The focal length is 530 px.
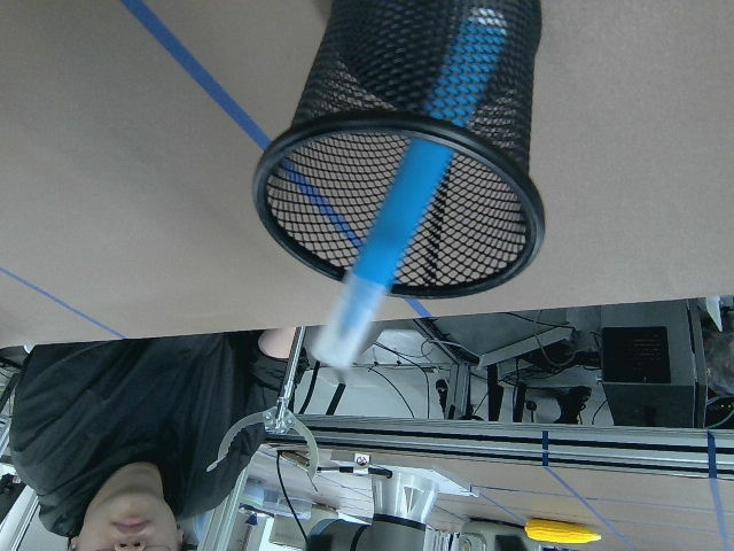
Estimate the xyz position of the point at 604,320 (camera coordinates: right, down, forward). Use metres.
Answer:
(0.627, 0.125, 1.395)

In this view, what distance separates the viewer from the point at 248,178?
322 mm

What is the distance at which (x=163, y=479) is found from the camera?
97.6 centimetres

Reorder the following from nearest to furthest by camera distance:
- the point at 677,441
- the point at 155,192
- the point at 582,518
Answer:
the point at 155,192 < the point at 677,441 < the point at 582,518

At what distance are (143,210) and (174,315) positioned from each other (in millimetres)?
196

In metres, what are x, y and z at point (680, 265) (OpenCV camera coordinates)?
(0.186, -0.005, 0.314)

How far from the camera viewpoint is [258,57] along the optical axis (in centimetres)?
23.8

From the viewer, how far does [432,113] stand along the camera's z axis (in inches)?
5.85

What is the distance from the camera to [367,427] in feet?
3.662

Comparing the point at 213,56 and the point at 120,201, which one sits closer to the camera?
the point at 213,56

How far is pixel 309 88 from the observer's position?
164 millimetres

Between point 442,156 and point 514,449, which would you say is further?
point 514,449

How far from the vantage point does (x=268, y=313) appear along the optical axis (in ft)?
1.639

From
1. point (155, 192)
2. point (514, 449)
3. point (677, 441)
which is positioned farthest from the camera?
point (514, 449)

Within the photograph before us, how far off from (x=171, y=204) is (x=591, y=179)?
10.48 inches

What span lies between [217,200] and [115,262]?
6.81 inches

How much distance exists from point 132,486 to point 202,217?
71.3 cm

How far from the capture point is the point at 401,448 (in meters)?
1.058

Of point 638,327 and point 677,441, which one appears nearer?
point 677,441

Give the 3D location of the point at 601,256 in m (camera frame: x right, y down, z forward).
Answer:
(0.142, -0.010, 0.321)

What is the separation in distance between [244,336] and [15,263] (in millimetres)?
653

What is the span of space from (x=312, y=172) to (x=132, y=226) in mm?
252

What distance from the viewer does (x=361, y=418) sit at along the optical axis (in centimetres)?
115.1
